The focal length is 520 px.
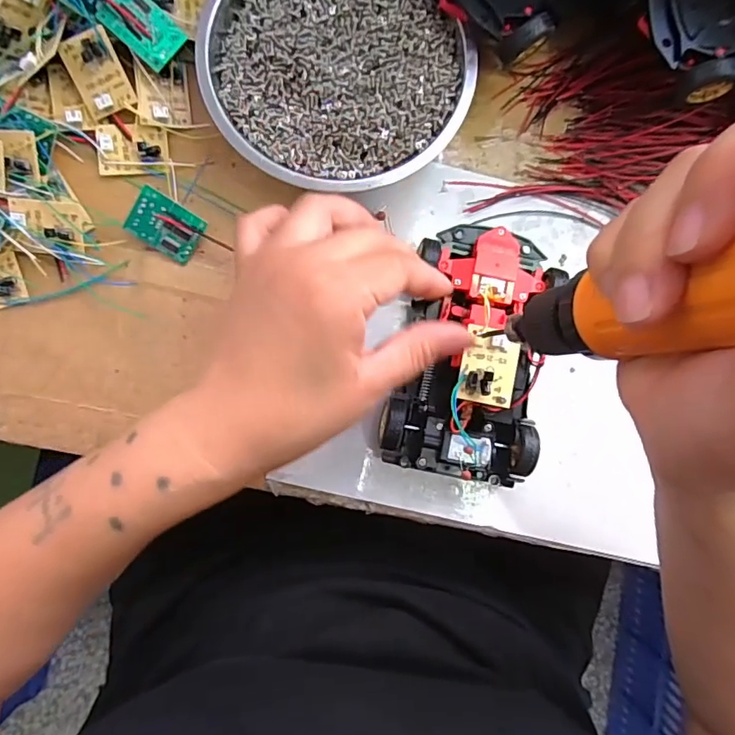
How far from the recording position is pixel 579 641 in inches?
17.50

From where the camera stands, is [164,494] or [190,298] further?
[190,298]

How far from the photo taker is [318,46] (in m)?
0.278

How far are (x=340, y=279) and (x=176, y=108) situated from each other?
7.61 inches

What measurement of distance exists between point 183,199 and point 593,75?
262 millimetres

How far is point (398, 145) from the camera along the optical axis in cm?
28.6

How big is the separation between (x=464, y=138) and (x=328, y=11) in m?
0.106

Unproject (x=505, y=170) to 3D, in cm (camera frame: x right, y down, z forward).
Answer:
(8.5, -12.2, 32.8)

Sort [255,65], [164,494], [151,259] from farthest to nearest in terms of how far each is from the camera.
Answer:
[151,259], [255,65], [164,494]

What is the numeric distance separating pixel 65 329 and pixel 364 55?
0.228 meters

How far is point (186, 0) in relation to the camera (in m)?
0.306

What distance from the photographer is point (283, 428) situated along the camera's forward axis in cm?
20.2

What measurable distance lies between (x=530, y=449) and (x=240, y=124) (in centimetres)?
23.5

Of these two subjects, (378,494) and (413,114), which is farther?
(378,494)

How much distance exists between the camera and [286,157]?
27.9cm

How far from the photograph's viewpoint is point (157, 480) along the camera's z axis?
7.91 inches

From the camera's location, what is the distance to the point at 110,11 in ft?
0.936

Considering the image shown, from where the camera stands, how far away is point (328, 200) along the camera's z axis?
23.6 cm

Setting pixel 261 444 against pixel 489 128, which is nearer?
pixel 261 444

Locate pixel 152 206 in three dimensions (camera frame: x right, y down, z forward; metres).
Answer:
(-0.123, -0.092, 0.294)

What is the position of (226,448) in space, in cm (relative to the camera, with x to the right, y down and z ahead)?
(-5.6, 3.2, 20.4)

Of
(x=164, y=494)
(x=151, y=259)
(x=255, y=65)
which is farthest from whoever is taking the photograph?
(x=151, y=259)

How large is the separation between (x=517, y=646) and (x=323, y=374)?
226 mm
